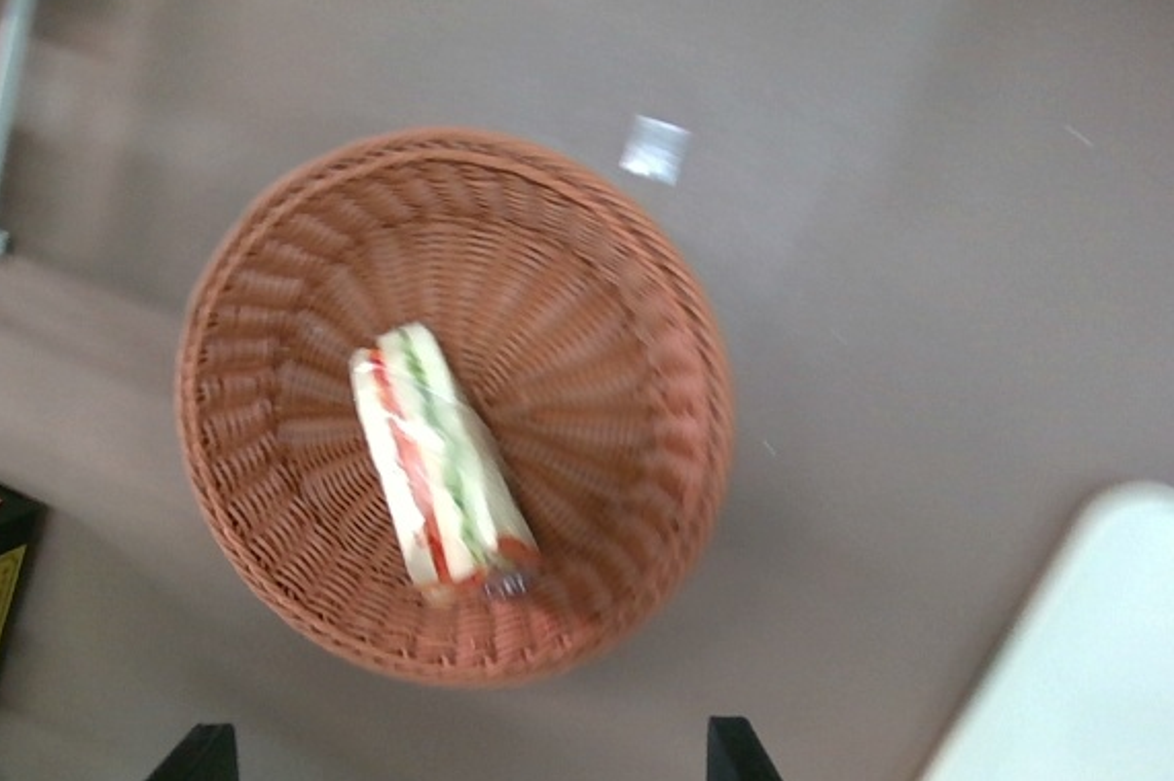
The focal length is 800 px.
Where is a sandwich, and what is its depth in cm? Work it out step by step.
Position in the image: (438, 461)
Edge pixels: (384, 490), (492, 445)
Apparent size = sqrt((492 - 384)**2 + (490 - 445)**2) = 117 px
Real size ~ 5.9 cm
Distance from the camera = focal length * real size / apparent size = 800 * 5.9 / 117 = 40.3 cm
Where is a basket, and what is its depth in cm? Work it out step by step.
Position in the image: (274, 303)
Edge pixels: (177, 406), (732, 406)
Apparent size = 732 - 177 = 555 px
Real size ~ 29.3 cm
Distance from the camera = focal length * real size / apparent size = 800 * 29.3 / 555 = 42.2 cm
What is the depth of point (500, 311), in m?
0.44
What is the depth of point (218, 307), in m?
0.42
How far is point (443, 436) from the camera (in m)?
0.39
